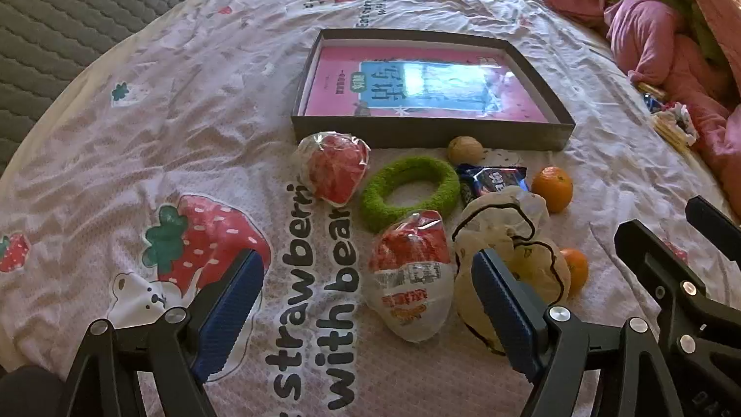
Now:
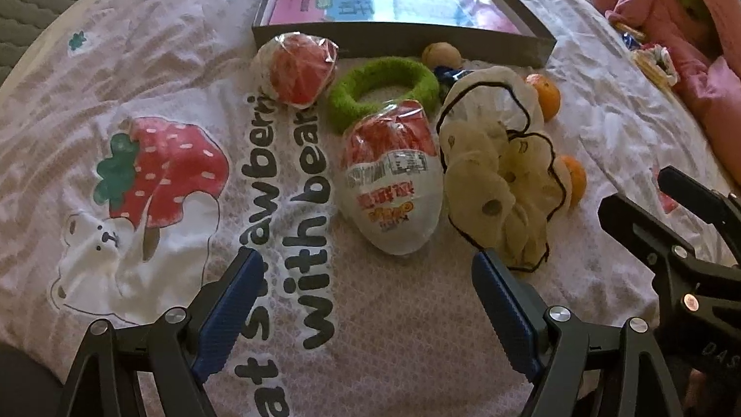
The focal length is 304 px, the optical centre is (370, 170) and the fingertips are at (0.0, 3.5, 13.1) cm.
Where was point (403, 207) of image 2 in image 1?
[418, 308]
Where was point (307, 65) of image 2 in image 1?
[342, 168]
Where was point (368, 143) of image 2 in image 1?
[392, 252]
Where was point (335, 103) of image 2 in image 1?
[367, 204]
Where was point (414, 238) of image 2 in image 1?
[426, 331]
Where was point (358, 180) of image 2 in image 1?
[382, 284]
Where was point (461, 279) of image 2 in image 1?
[465, 362]
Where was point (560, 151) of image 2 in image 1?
[567, 245]
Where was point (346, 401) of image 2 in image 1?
out of view
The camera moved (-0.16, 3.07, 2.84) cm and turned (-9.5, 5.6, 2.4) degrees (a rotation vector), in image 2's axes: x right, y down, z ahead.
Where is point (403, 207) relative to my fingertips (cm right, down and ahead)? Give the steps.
In image 1: (418, 308)
Lens distortion: too large to triangulate
Estimated depth ≈ 13.2 cm
Right of the camera = (x - centre x) * depth / focal length = (403 - 370) * 13.2 / 304 = 1.4 cm
Down from the camera = (y - centre y) * depth / focal length = (207 - 170) * 13.2 / 304 = 1.6 cm
Offset = (right, down, depth) - fingertips = (1.4, 1.6, 13.2) - (0.0, 3.5, 13.1) = (1.4, -1.9, 0.1) cm
Between the fingers? maybe
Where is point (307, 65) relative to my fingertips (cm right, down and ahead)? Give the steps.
In image 1: (342, 168)
Lens distortion: too large to triangulate
Estimated depth ≈ 18.1 cm
Right of the camera ≈ -4.0 cm
Down from the camera ≈ -6.6 cm
Offset = (right, down, depth) - fingertips = (-4.0, -6.6, 18.1) - (0.0, 3.5, 13.1) = (-4.0, -10.1, 5.0) cm
Between the fingers? no
